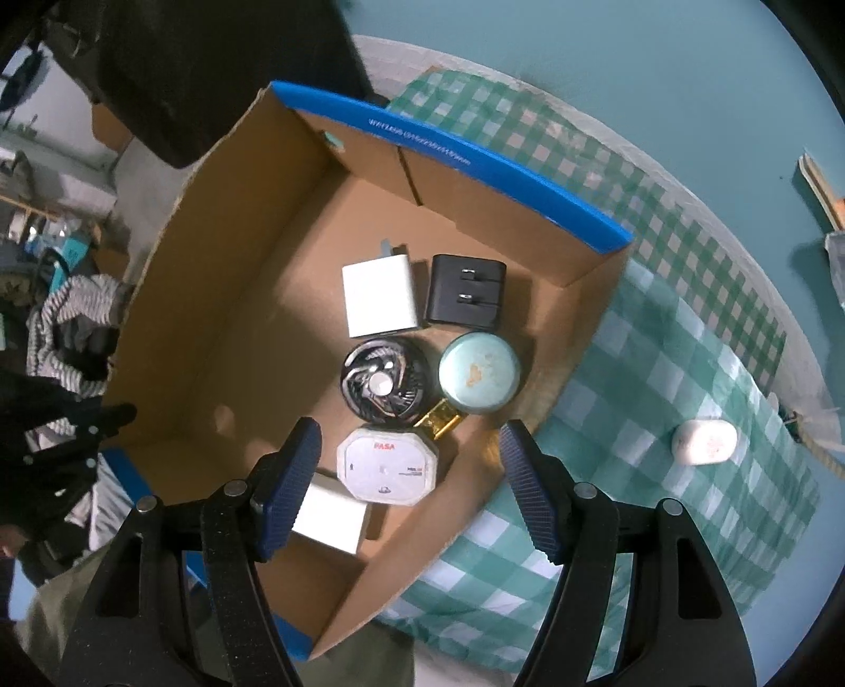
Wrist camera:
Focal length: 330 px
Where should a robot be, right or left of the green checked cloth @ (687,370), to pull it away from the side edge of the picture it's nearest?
left
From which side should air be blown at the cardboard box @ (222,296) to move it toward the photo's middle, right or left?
left
